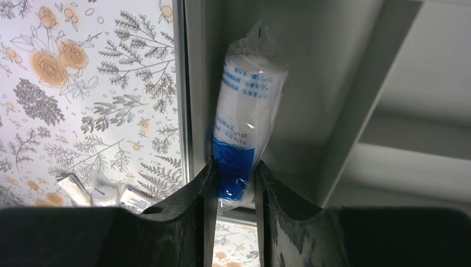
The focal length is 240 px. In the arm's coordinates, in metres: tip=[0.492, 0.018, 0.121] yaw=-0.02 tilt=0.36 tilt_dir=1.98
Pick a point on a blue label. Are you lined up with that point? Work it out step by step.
Blue label: pixel (234, 158)
Where the gripper would land: (236, 165)
Gap right in the picture ≈ 0.002 m
Gap up in the picture ≈ 0.017 m
Picture right, in the arm's axes = (cos(yaw), sin(yaw)) = (cos(-0.02), sin(-0.02)) = (1.000, -0.020)
Picture up, in the arm's axes = (-sin(yaw), cos(yaw)) = (0.020, 1.000)
Move = gap right * picture right + gap up * picture up = 0.002 * (1.000, -0.020) + 0.017 * (0.020, 1.000) = (0.002, 0.017) m
Goal = tip + move = (0.492, 0.018) + (0.002, 0.017) = (0.494, 0.035) m
Distance to move = sqrt(0.002^2 + 0.017^2) = 0.017 m
Lined up (within 0.02 m)? 0.017 < 0.02, so yes
